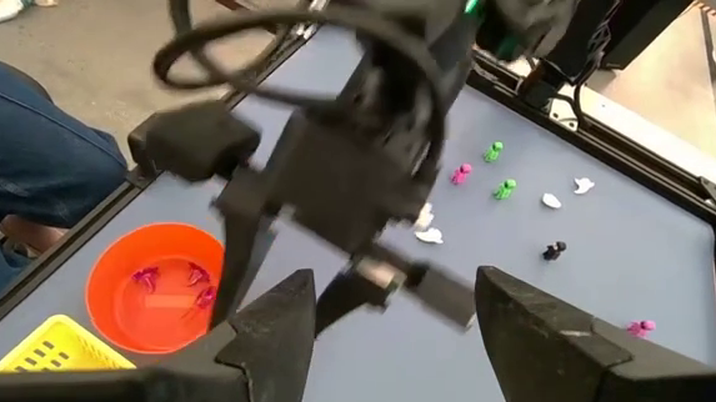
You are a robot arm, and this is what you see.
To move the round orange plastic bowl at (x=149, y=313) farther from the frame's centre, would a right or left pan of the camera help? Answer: Right
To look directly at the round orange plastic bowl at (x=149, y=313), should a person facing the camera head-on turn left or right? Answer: Right
